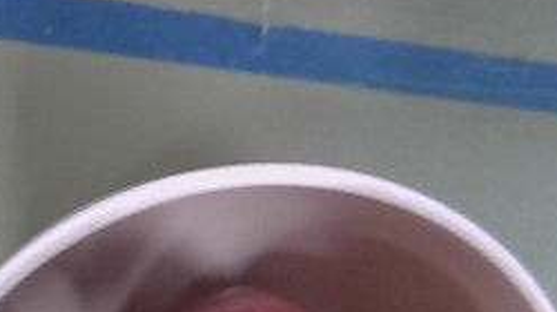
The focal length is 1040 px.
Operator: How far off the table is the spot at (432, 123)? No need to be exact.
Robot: 0 inches
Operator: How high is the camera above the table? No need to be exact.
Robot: 8 inches
